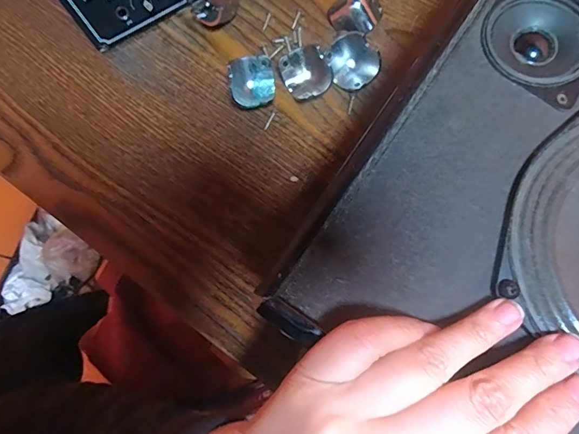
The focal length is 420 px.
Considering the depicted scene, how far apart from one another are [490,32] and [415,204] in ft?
0.299

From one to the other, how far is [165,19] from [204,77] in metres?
0.055

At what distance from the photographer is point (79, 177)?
28.9 cm

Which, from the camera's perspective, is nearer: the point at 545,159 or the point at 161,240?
the point at 545,159

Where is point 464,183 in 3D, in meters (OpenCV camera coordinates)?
(0.074, -0.014, 0.174)

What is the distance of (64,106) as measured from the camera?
0.303 metres

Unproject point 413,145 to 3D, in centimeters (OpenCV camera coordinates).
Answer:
(5.4, -3.1, 17.9)

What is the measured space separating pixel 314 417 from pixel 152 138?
0.219 m

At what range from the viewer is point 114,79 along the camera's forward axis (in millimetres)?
304

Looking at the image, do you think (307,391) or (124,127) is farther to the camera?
(124,127)

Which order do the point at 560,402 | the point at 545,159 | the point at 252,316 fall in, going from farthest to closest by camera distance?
1. the point at 252,316
2. the point at 545,159
3. the point at 560,402

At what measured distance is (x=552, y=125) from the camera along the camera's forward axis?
17.5 centimetres

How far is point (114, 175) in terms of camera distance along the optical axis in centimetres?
29.1

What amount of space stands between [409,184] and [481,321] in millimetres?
62

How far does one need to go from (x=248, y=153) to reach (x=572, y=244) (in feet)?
0.634

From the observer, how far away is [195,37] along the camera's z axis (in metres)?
0.306

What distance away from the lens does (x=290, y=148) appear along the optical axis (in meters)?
0.282

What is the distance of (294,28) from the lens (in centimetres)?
29.7

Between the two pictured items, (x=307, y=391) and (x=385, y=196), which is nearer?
(x=307, y=391)

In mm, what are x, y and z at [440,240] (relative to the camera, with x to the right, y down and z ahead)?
(63, 10, 169)

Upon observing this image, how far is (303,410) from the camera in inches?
5.55

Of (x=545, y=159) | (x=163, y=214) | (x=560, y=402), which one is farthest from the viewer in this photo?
(x=163, y=214)

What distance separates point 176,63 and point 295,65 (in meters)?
0.086
